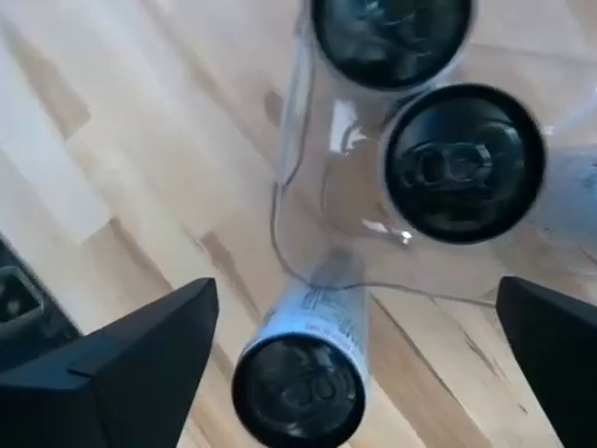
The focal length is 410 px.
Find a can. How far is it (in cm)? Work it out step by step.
Position in the image: (301, 380)
Edges: (238, 364), (367, 364)
Size in the image = 367 - 238 = 129 px
Physical size: about 5.3 cm
Depth = focal length * physical size / size in the image = 410 * 5.3 / 129 = 16.8 cm
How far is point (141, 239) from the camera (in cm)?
32.5
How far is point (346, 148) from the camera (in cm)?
29.7
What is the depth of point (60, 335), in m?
0.344
